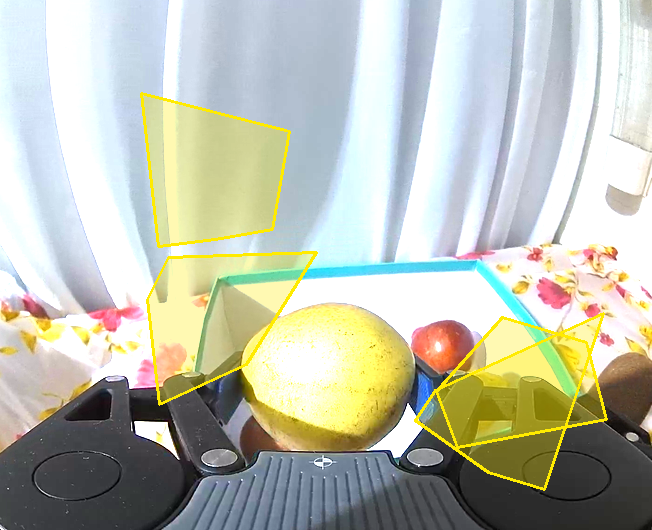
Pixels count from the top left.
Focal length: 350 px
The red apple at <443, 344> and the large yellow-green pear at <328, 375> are 25.1 cm apart.
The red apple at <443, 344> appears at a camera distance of 32.0 cm.
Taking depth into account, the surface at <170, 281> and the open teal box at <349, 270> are 25.8 cm apart.
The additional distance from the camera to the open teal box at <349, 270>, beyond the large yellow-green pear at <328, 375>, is 25.4 cm.
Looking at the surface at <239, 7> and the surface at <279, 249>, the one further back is the surface at <279, 249>.
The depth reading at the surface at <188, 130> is 33.6 cm.
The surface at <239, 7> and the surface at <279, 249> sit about 32.4 cm from each other.
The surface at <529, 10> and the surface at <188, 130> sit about 51.2 cm from each other.
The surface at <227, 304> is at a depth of 35.8 cm.
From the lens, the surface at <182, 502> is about 4.6 cm away.
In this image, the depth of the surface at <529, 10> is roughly 35.1 cm.
